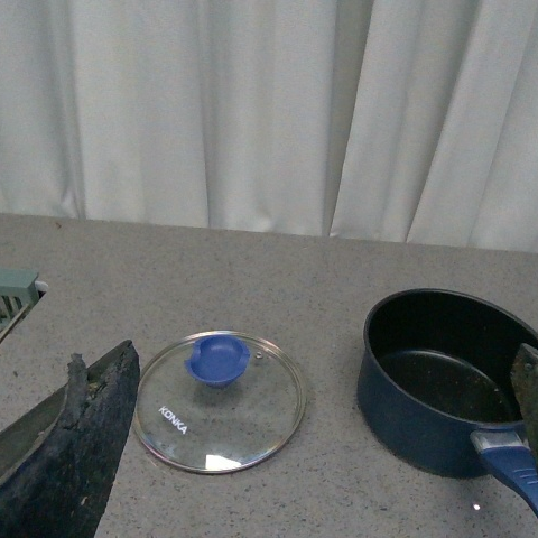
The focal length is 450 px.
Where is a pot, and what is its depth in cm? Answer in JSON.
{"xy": [434, 391], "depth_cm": 46.0}
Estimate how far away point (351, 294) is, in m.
0.602
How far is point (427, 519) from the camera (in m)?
0.353
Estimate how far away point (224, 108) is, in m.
0.634
